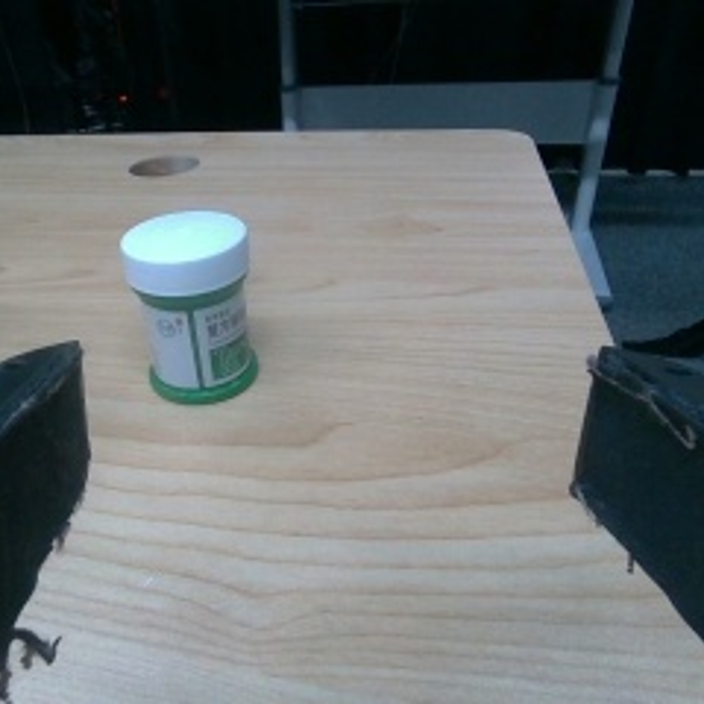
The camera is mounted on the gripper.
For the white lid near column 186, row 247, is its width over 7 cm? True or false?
false
